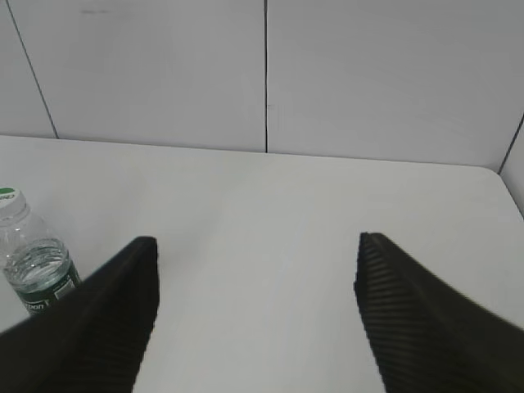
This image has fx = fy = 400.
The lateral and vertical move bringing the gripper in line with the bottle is 21 cm left and 17 cm down.
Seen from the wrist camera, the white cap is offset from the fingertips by 21 cm left.
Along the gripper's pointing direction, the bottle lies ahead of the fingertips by 23 cm.
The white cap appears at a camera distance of 35 cm.
